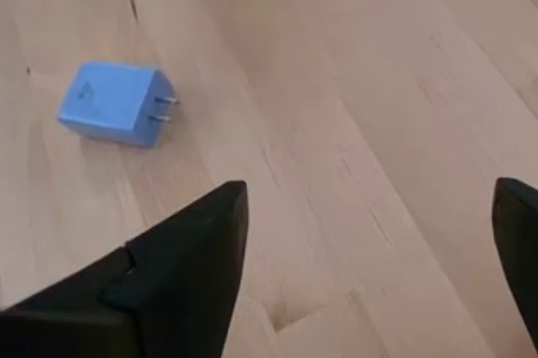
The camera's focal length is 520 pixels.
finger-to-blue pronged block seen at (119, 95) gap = 0.25 m
